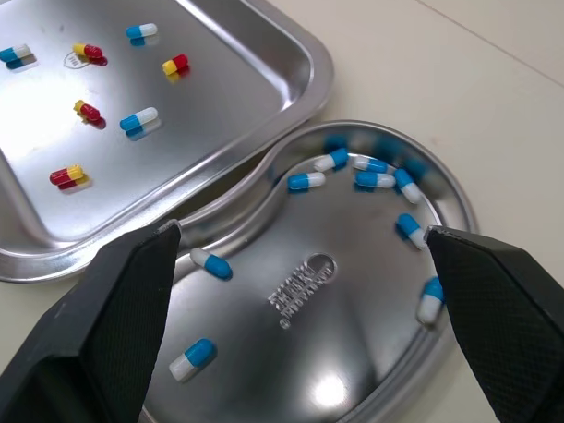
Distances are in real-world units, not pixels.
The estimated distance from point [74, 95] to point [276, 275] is 18 centimeters.
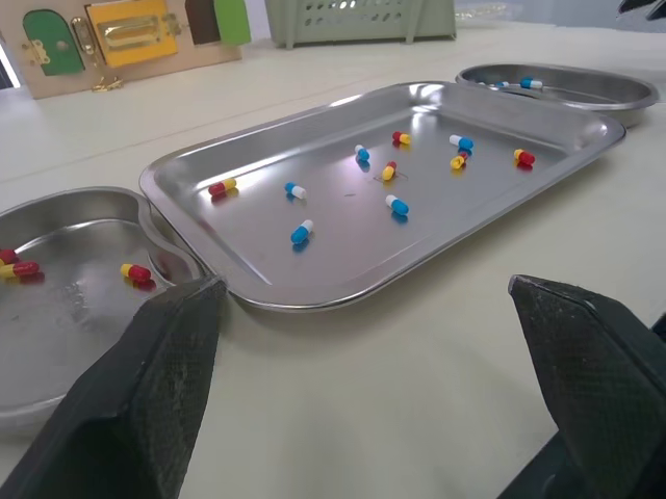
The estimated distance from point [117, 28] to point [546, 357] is 65 centimeters.
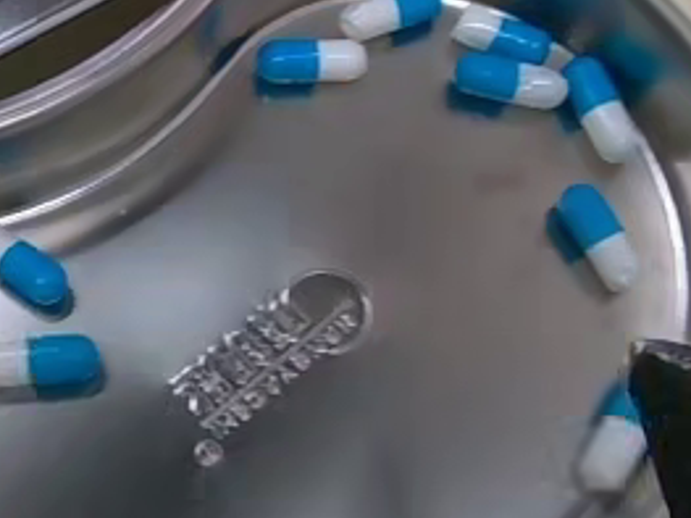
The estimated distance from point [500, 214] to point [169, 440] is 7 centimeters.
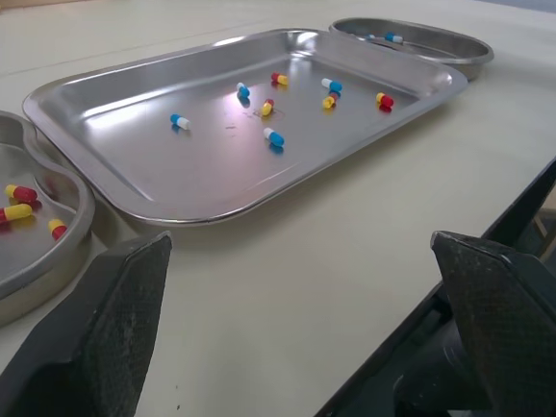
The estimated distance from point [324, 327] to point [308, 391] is 3 centimeters.
